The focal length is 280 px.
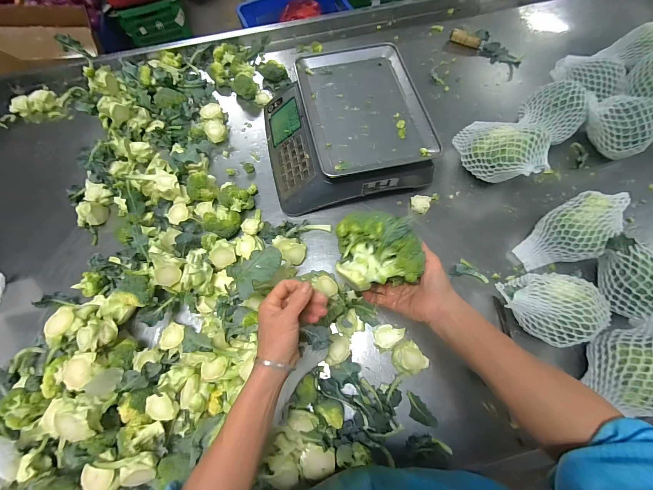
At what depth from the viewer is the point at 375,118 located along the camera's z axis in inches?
22.70

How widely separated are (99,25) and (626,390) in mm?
2511

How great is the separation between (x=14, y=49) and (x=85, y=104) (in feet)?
4.039

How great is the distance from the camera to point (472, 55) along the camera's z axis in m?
0.772

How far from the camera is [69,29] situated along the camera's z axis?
1.347 metres

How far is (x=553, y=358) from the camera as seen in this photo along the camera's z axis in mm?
546

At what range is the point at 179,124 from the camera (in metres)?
0.707

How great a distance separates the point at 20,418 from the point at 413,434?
0.635m

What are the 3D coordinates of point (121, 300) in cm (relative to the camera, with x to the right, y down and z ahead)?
(-37.1, 10.2, 50.9)

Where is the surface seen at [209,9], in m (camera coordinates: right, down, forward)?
(-0.852, -1.722, 2.049)

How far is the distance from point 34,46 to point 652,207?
2.348 metres

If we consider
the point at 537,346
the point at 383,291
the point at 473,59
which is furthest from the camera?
the point at 473,59

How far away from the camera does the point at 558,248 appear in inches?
20.62

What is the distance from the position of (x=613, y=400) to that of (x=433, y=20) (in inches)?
38.91

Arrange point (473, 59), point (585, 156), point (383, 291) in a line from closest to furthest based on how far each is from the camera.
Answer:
point (383, 291) → point (585, 156) → point (473, 59)

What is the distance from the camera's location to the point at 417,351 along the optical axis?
0.487m

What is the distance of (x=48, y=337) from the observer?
473 millimetres

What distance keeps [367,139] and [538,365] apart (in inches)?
17.73

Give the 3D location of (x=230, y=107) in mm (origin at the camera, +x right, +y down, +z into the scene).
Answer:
(-252, -360, 737)

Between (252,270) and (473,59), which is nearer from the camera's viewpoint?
(252,270)

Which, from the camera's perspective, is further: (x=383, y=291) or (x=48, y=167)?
(x=48, y=167)

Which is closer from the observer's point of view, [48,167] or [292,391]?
[292,391]

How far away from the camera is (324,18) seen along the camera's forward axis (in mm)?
799
